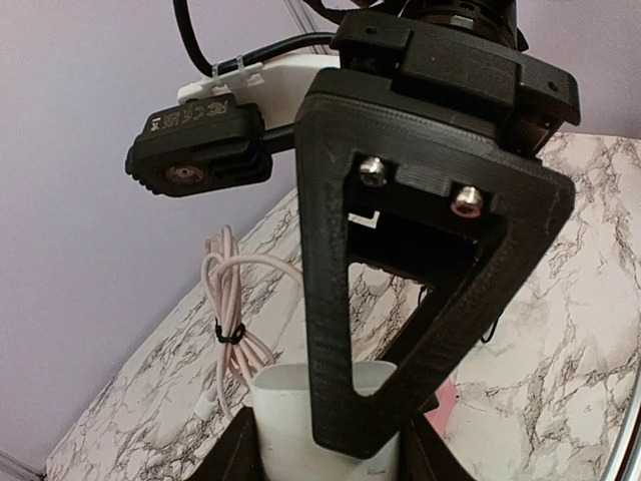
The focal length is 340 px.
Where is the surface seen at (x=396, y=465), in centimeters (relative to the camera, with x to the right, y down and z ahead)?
(2.0, 6.2, 8.1)

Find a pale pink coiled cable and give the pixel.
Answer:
(232, 311)

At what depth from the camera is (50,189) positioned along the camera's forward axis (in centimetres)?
45.2

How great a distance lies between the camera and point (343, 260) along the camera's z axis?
71mm

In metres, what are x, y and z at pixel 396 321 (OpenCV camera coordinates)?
(0.081, 0.086, 0.383)

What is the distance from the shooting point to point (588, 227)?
1.089ft

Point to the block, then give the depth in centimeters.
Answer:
(285, 416), 7.9 centimeters

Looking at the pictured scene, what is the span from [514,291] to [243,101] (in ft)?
0.34

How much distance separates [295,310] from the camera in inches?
18.61

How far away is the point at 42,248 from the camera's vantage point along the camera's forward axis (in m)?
0.46

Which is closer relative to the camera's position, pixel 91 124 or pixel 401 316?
pixel 401 316

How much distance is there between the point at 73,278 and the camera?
0.50 metres

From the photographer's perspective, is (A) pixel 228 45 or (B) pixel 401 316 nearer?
(B) pixel 401 316

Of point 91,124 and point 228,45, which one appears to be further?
point 228,45

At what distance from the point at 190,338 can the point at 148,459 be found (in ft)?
0.72

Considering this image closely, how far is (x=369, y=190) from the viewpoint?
0.233 feet

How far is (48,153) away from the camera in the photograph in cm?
43.7

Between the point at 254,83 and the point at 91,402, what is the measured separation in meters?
0.74

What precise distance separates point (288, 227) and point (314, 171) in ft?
1.93
